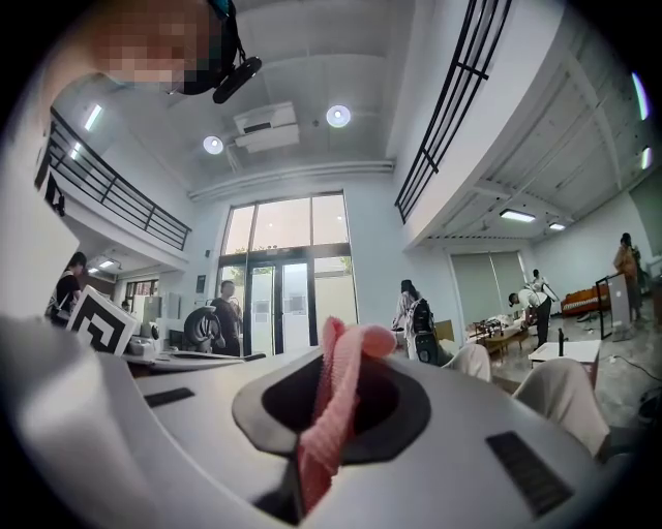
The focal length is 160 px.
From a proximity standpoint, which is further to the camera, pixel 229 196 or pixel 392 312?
pixel 229 196

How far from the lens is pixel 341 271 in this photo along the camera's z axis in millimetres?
3613

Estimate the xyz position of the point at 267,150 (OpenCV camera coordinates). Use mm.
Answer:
(-1964, -3552, 3778)

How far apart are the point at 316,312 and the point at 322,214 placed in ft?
8.344

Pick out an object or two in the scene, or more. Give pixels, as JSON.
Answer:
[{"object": "cloth", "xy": [333, 413]}, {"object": "marker cube", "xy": [99, 322]}]

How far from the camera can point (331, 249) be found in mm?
3739

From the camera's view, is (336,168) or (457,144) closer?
(457,144)

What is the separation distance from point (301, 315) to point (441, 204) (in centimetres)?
330.9

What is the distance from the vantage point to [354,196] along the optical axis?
390.8 cm

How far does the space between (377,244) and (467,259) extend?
248.9 centimetres

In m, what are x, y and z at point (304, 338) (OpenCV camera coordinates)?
(-0.627, 1.492, 3.201)

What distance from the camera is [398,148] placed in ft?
10.386

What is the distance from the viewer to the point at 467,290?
10.185 feet

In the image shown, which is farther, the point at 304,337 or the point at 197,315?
the point at 304,337

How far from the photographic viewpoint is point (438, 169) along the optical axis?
1.934 metres

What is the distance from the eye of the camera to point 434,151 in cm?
187.4

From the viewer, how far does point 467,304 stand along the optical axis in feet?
9.877

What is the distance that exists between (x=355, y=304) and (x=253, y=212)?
3.821 meters
